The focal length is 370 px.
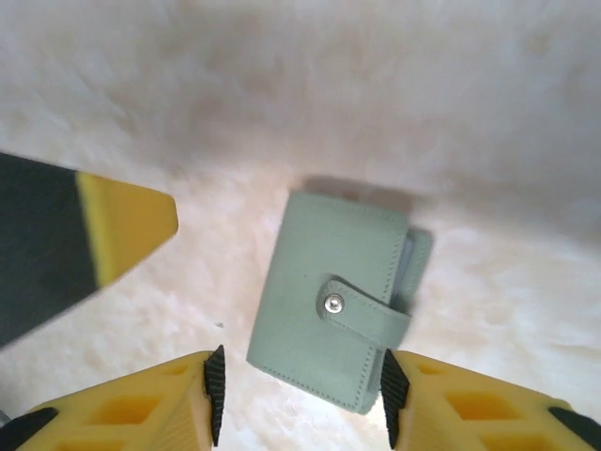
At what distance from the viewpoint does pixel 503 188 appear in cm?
18.0

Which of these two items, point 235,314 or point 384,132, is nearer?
point 384,132

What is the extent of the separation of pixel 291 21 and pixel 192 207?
138 millimetres

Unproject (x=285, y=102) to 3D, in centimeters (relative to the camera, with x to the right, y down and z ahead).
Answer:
(-1.0, -7.9, 23.0)

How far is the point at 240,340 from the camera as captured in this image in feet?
0.786

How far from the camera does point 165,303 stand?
0.266 meters

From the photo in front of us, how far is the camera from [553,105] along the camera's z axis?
0.564ft

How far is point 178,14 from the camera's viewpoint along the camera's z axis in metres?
0.268

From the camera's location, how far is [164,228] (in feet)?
0.434

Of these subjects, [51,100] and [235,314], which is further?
[51,100]

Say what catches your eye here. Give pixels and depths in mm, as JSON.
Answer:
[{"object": "small round metal stud", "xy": [332, 303], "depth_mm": 189}]

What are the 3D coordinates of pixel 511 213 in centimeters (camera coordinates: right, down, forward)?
(10.2, -0.8, 17.8)

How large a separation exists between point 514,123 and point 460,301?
0.091 metres

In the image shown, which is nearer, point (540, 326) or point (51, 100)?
point (540, 326)

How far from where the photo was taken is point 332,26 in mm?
219

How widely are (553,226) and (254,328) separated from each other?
0.164 meters

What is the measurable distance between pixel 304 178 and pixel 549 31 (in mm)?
141

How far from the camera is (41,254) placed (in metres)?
0.100
